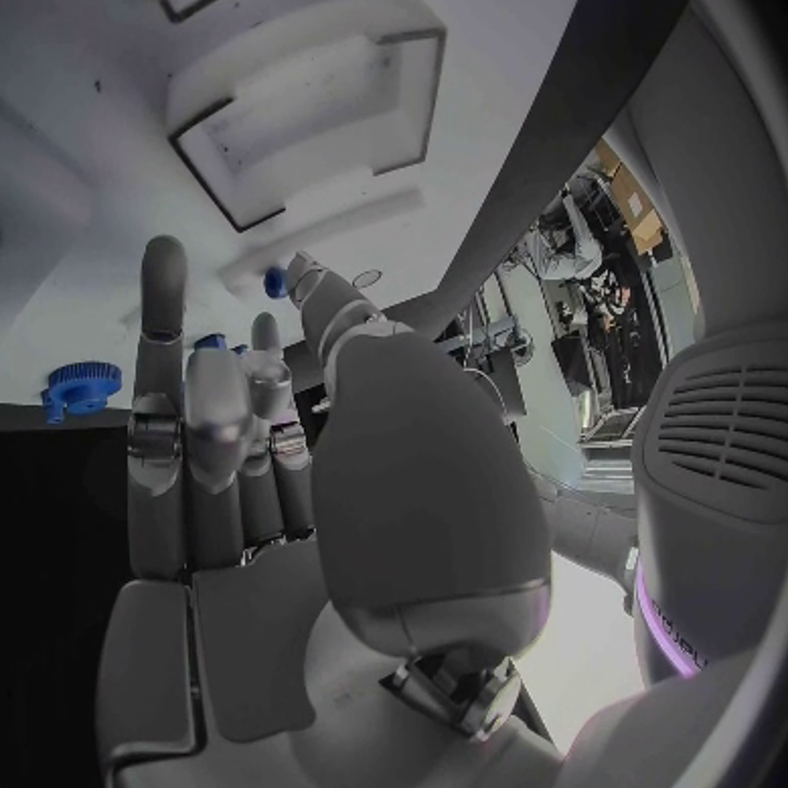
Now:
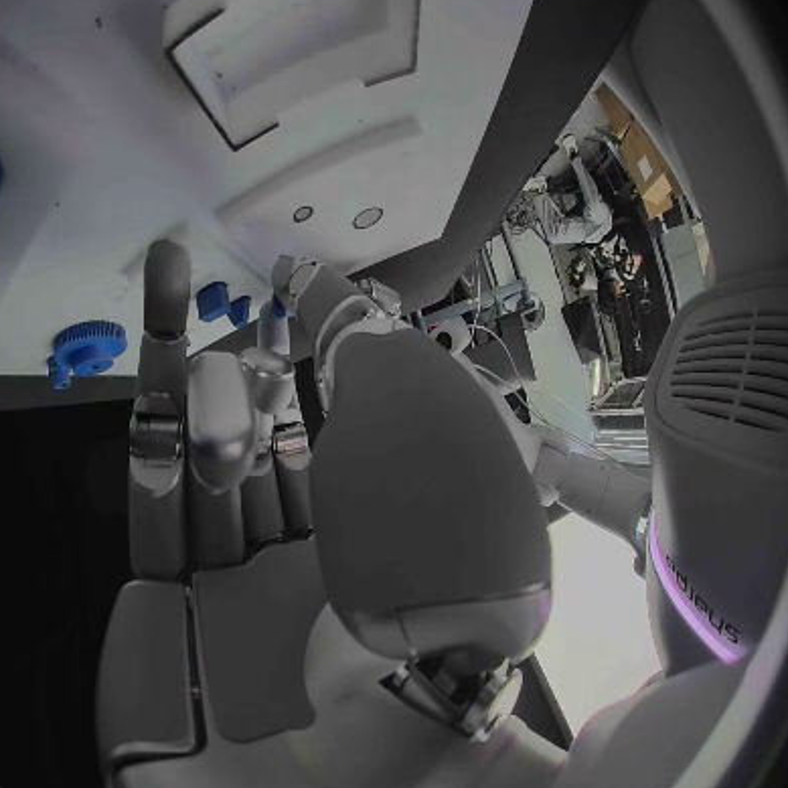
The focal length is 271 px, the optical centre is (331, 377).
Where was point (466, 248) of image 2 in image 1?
[461, 295]
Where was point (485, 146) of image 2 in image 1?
[484, 211]
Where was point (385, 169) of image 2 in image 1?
[387, 236]
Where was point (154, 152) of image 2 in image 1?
[157, 218]
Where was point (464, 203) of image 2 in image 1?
[461, 259]
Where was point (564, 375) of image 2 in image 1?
[554, 408]
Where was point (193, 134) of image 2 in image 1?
[197, 203]
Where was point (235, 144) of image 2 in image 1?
[241, 226]
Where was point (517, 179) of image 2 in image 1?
[514, 233]
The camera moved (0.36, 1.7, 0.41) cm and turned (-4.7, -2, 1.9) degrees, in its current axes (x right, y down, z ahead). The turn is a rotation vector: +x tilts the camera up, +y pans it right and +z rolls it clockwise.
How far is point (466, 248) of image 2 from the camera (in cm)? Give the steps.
Match in image 1: (461, 295)
Lens distortion: too large to triangulate
Depth by eye ≈ 32.8 cm
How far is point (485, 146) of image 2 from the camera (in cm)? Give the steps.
Match in image 1: (484, 211)
Lens distortion: too large to triangulate
Depth by eye ≈ 14.2 cm
